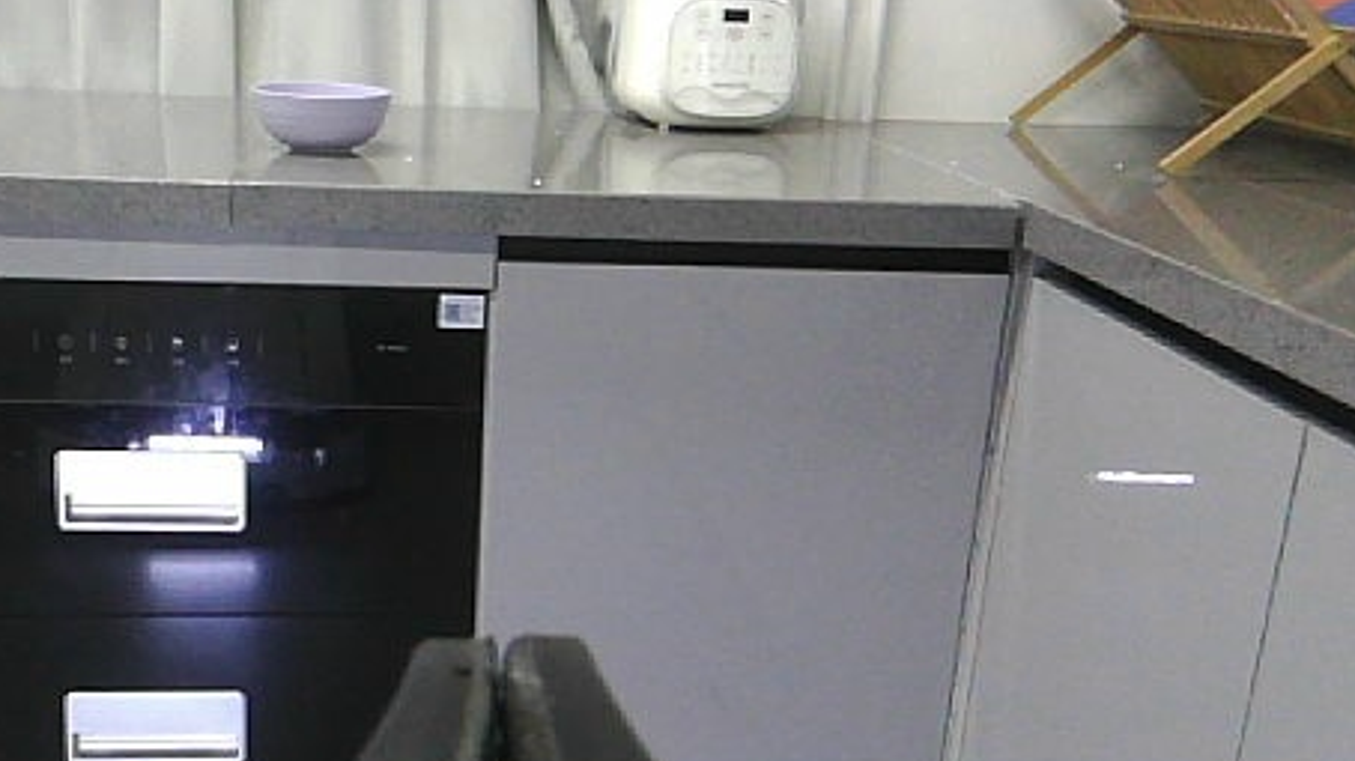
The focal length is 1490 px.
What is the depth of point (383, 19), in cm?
183.8
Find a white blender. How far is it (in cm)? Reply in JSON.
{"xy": [708, 13], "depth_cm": 164.3}
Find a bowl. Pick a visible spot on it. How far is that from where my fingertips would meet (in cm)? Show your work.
Where the fingertips would meet: at (505, 747), depth ≈ 12.0 cm
Bowl: at (338, 117), depth ≈ 137.0 cm
Ahead = object depth − fingertip depth = 137.0 − 12.0 = 125.0 cm
Right of the fingertips ≈ -15.2 cm
Down from the fingertips ≈ -26.8 cm
Distance = √(ahead² + right² + down²) = √(125.0² + (-15.2)² + (-26.8)²) = 128.7 cm
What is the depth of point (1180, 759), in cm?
104.2
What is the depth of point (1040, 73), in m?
1.904
